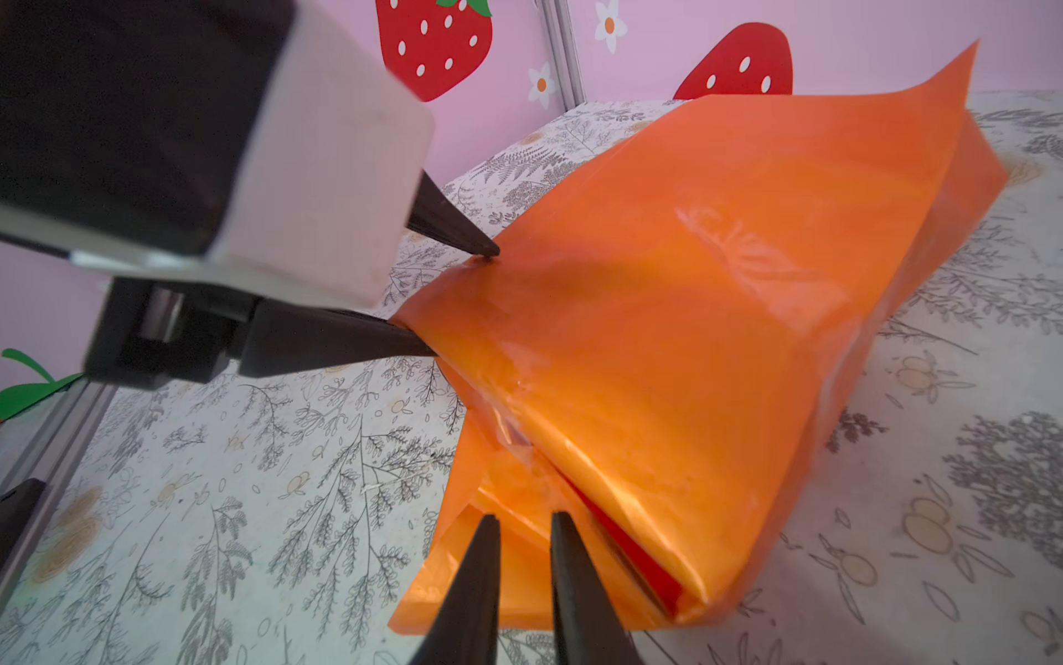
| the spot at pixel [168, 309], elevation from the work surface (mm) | 127 |
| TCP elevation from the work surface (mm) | 59 |
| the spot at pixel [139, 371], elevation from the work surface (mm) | 120 |
